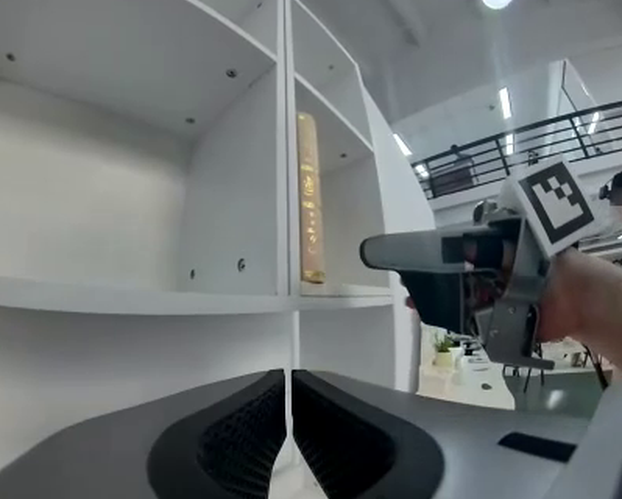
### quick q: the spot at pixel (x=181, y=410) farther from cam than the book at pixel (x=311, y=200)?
No

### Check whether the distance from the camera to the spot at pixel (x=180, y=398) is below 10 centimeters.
Yes

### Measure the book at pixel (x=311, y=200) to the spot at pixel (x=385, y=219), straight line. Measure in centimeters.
24.6 centimeters

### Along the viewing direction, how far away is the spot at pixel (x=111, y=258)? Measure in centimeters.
28.3 centimeters

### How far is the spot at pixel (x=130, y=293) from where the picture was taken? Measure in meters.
0.114 meters

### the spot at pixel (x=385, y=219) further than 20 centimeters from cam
Yes

